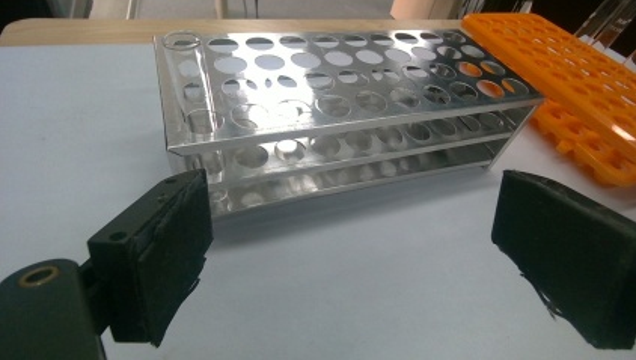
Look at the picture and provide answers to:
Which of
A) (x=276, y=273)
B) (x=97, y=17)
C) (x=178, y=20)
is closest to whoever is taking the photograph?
(x=276, y=273)

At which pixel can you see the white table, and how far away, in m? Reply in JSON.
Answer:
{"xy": [73, 149], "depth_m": 0.229}

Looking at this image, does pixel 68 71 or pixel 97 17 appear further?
pixel 97 17

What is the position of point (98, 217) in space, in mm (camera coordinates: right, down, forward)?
(-134, 23, 198)

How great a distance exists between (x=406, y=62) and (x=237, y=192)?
0.144m

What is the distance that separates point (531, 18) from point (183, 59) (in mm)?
426

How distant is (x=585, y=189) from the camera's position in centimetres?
28.2

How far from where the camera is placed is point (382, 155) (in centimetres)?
21.2

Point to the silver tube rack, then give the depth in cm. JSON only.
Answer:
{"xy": [338, 95], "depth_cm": 18.9}

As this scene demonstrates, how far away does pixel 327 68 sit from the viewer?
0.205 m

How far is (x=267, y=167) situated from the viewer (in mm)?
186

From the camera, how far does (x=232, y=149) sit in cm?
18.3

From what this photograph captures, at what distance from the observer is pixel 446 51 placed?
24.7cm

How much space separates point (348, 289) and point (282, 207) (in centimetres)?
7.0

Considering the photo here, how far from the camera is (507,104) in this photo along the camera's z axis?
214 mm

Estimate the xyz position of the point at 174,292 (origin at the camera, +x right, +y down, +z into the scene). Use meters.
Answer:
(-0.033, 0.026, 0.074)

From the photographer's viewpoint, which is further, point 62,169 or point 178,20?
point 178,20

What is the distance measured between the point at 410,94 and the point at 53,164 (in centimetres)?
24.0

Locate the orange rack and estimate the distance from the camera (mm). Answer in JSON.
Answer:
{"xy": [571, 89], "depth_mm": 300}

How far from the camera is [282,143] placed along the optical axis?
0.192 metres
